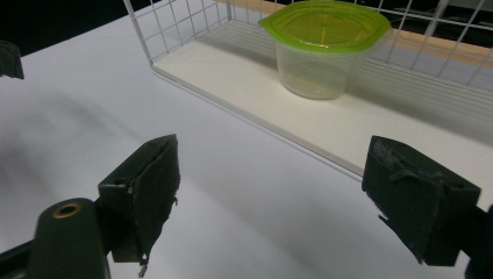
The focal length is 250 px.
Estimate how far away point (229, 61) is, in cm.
31.3
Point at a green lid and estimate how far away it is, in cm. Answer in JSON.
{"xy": [334, 27], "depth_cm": 23.9}
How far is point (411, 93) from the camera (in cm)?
24.8
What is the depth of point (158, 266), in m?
0.17
